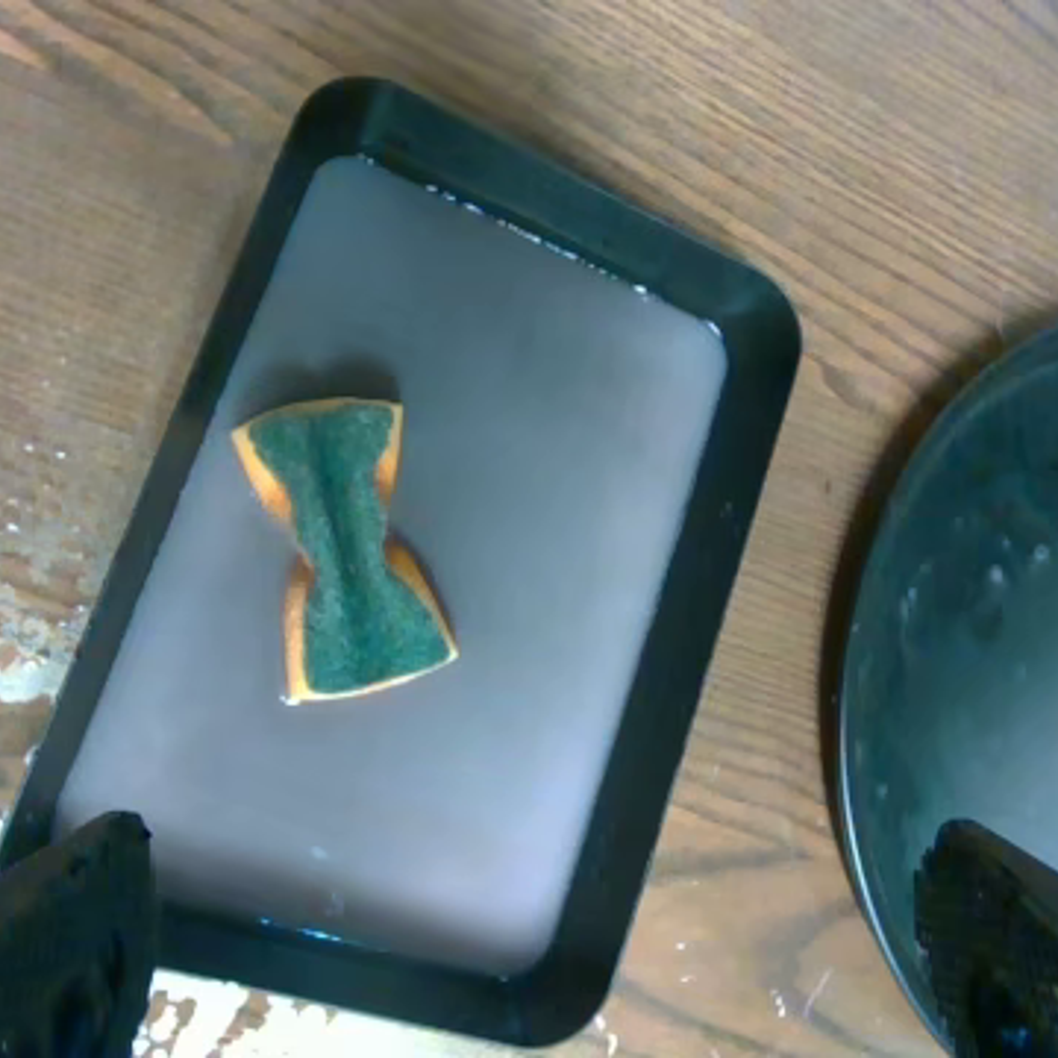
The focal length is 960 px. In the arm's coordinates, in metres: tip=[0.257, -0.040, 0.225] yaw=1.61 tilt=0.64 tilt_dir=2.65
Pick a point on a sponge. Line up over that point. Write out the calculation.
Sponge: at (351, 553)
Going straight down, the gripper lands at: (296, 692)
Gap right in the image ~ 0.015 m
Gap up in the image ~ 0.042 m
Image right, in the arm's axes = (cos(yaw), sin(yaw)) = (cos(1.61), sin(1.61)) = (-0.039, 0.999)
Image up, in the arm's axes = (-sin(yaw), cos(yaw)) = (-0.999, -0.039)
Move = gap right * image right + gap up * image up = 0.015 * (-0.039, 0.999) + 0.042 * (-0.999, -0.039) = (-0.043, 0.013) m
New position = tip + move = (0.257, -0.040) + (-0.043, 0.013) = (0.214, -0.027) m
Distance to move = sqrt((-0.043)**2 + 0.013**2) = 0.045 m
Lined up before moving (within 0.02 m)? 0.045 >= 0.02, so no
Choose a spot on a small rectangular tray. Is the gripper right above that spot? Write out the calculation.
Small rectangular tray: at (515, 559)
Going straight down, the gripper lands at: (296, 692)
Gap right in the image ~ 0.078 m
Gap up in the image ~ 0.043 m
Image right, in the arm's axes = (cos(yaw), sin(yaw)) = (cos(1.61), sin(1.61)) = (-0.039, 0.999)
Image up, in the arm's axes = (-sin(yaw), cos(yaw)) = (-0.999, -0.039)
Move = gap right * image right + gap up * image up = 0.078 * (-0.039, 0.999) + 0.043 * (-0.999, -0.039) = (-0.046, 0.076) m
New position = tip + move = (0.257, -0.040) + (-0.046, 0.076) = (0.211, 0.036) m
Distance to move = sqrt((-0.046)**2 + 0.076**2) = 0.089 m
Lined up (within 0.02 m)? 0.089 >= 0.02, so no
